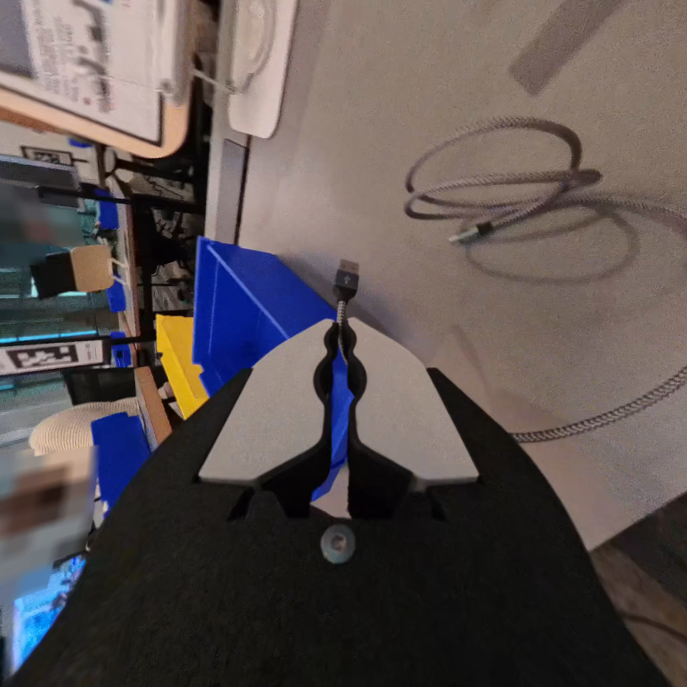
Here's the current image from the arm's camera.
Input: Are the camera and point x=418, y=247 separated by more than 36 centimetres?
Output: No
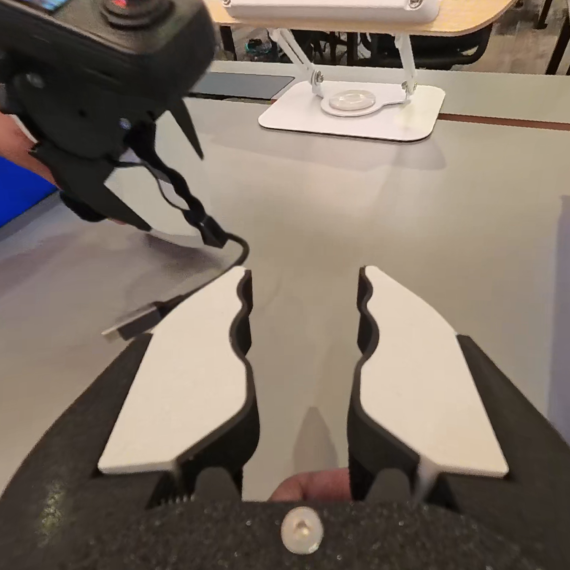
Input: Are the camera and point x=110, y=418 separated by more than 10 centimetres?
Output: No
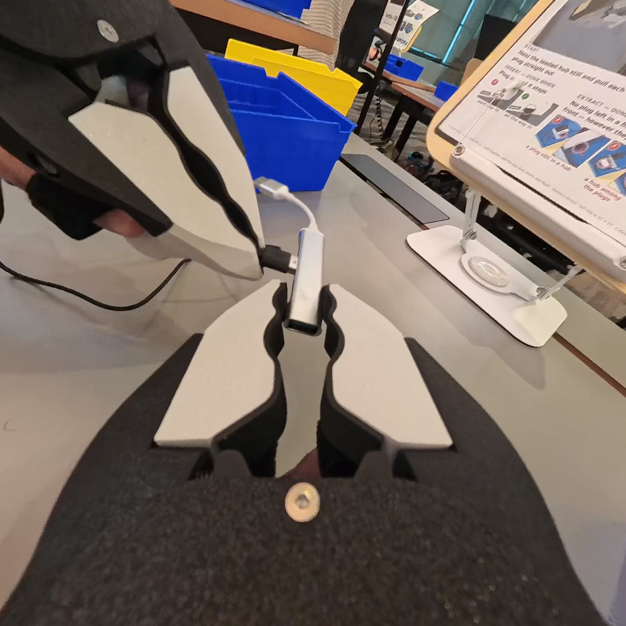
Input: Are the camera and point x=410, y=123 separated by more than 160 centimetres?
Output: Yes
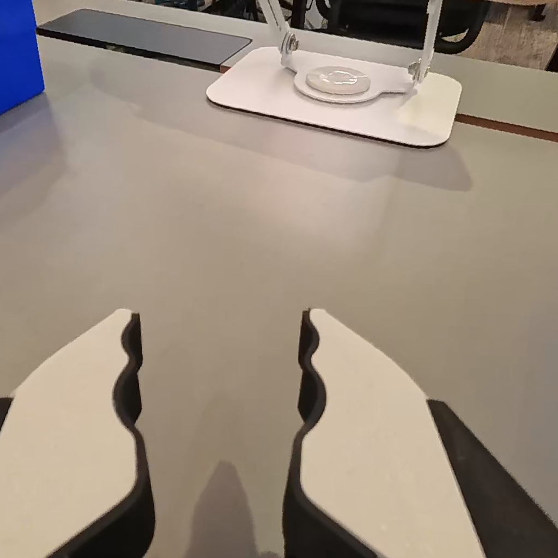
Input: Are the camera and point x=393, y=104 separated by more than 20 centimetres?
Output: Yes
